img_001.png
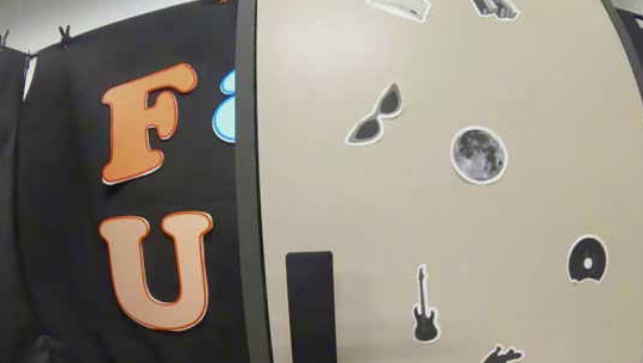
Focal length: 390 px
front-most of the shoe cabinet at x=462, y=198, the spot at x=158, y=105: The shoe cabinet at x=462, y=198.
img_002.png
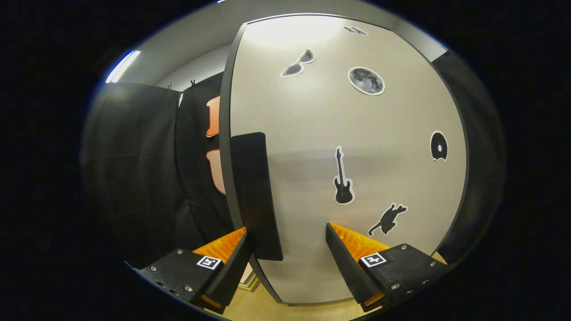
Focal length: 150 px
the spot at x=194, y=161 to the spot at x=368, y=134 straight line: 839 millimeters.
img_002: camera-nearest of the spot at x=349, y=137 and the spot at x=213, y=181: The spot at x=349, y=137.
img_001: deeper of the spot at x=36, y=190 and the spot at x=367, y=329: The spot at x=36, y=190.
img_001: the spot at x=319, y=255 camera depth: 275 millimeters.
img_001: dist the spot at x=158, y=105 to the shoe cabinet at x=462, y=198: 620 millimeters.
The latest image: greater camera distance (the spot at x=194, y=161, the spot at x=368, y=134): The spot at x=194, y=161.
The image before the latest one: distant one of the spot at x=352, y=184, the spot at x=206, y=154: The spot at x=206, y=154.
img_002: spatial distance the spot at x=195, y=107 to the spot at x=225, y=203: 658 millimeters.
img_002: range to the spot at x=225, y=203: 701 millimeters.
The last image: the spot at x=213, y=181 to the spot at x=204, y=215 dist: 261 millimeters.
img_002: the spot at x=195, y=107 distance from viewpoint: 666 millimeters.
